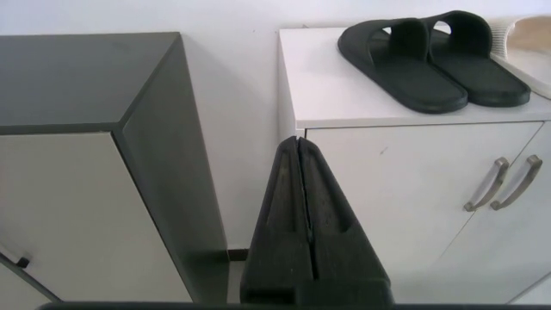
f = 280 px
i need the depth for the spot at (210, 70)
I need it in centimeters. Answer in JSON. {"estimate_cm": 51.6}
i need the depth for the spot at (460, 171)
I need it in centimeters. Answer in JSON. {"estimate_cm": 31.0}
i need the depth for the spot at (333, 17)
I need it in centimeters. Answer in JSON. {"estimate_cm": 46.2}
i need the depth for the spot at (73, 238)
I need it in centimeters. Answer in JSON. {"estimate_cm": 37.2}
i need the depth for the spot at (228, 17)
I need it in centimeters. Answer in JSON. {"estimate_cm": 45.6}
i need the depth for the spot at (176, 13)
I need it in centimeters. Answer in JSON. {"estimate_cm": 45.0}
